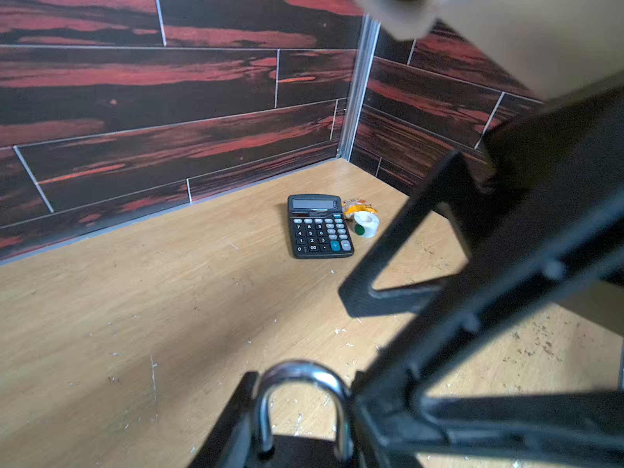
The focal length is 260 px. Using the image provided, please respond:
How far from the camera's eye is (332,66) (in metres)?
0.684

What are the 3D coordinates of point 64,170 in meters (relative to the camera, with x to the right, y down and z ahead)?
(-0.395, -0.095, 0.407)

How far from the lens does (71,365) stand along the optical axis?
302 millimetres

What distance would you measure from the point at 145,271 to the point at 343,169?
1.855 ft

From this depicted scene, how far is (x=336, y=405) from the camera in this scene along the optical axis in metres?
0.072

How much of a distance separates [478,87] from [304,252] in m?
0.497

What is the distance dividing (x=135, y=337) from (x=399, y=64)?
2.537 ft

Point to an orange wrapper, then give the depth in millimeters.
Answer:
[359,205], 584 millimeters

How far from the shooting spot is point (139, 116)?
0.440 m

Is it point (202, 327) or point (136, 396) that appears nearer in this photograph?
point (136, 396)

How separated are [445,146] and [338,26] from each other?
0.372 metres

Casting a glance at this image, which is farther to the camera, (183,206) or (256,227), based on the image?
(183,206)

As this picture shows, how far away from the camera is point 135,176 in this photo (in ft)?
1.587

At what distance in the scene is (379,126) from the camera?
769mm

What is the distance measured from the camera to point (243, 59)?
51.1 cm

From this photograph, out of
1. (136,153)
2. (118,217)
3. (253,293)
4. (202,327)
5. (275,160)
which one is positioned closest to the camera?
(202,327)

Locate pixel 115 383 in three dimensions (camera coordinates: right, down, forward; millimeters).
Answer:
(-229, 163, 295)

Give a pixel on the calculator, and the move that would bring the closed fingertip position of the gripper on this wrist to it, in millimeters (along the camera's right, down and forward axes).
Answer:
(319, 226), offset (19, -65, 431)

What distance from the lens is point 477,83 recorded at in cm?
57.1
